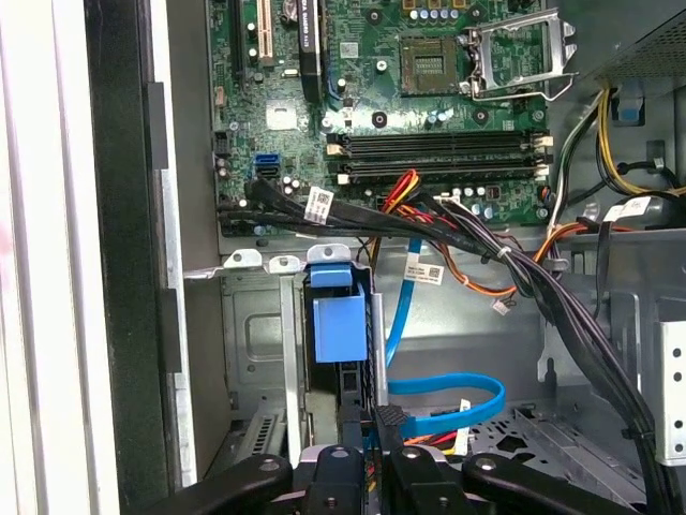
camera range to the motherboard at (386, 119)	31 cm
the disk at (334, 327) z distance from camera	17 cm
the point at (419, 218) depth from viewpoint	26 cm
